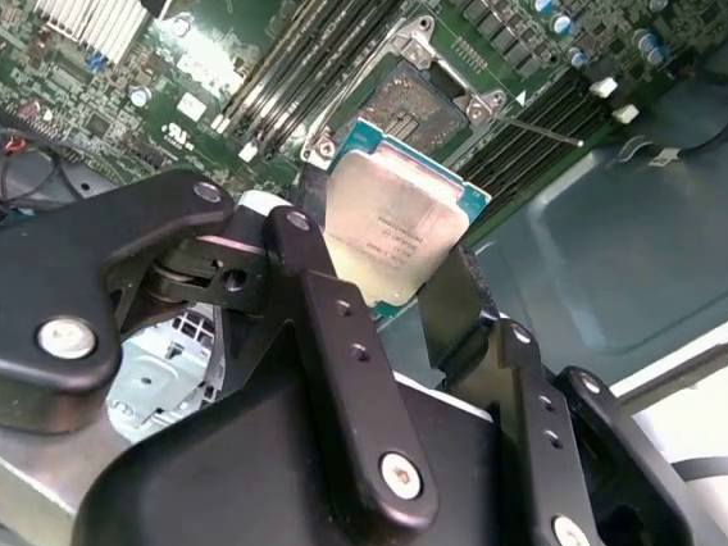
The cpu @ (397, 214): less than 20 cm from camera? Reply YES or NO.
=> YES
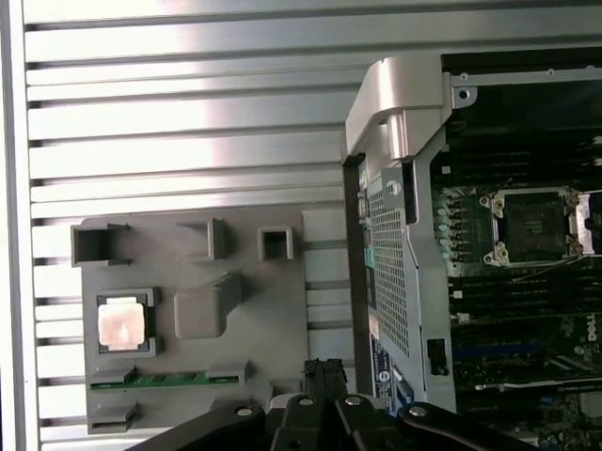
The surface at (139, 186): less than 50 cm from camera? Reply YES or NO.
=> YES
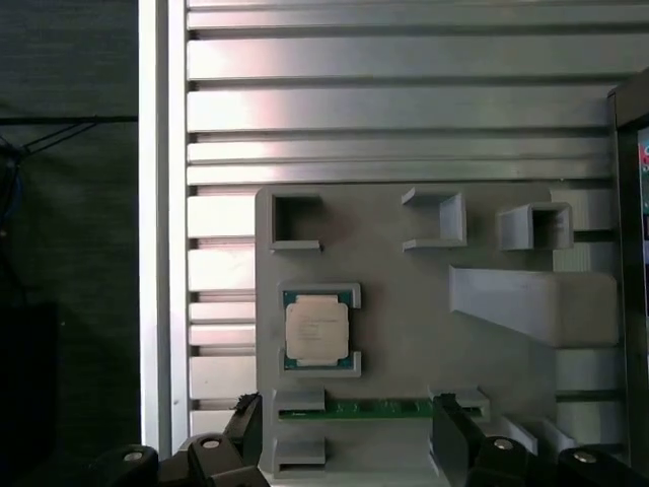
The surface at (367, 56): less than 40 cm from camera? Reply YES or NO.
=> YES
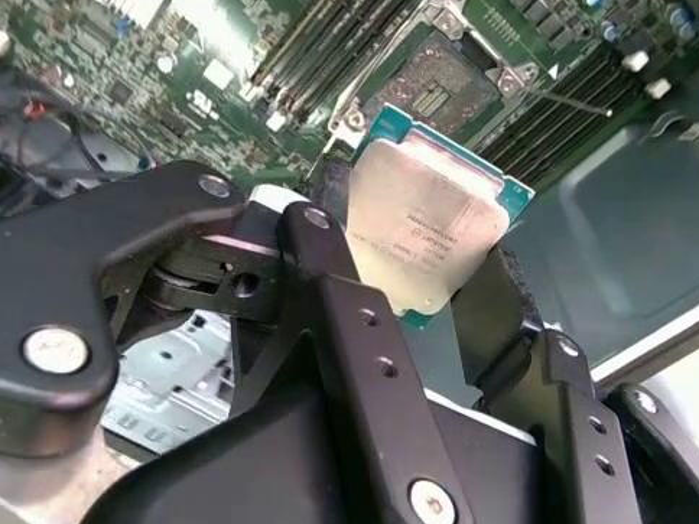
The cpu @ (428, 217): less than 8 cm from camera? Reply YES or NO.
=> NO
